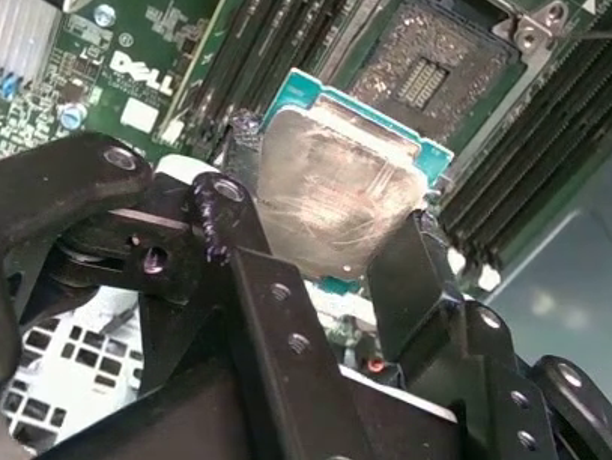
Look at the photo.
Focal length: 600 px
how far is pixel <178, 272> from pixel <466, 140> in real life -> ~17.9 centimetres
how far is pixel <493, 111> from pixel <444, 275> in real life -> ~13.7 centimetres
how far is pixel <128, 50> from pixel <334, 430> in real life -> ~20.2 centimetres
